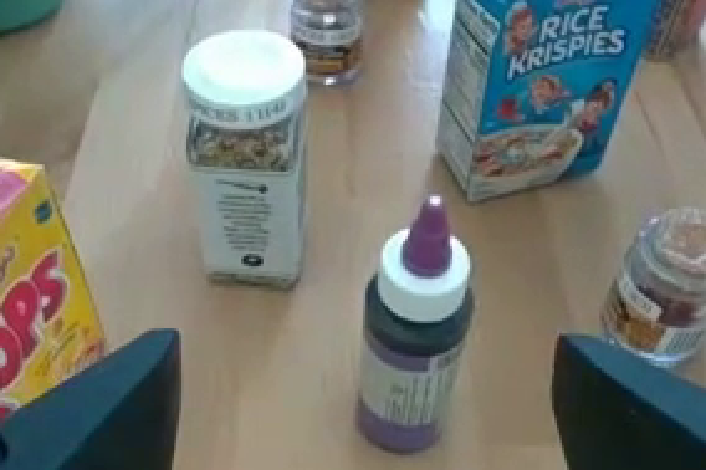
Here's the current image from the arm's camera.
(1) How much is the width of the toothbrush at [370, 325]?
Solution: not in the image
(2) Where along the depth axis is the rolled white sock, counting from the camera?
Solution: can't see any rolled white sock
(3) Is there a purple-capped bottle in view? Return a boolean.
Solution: true
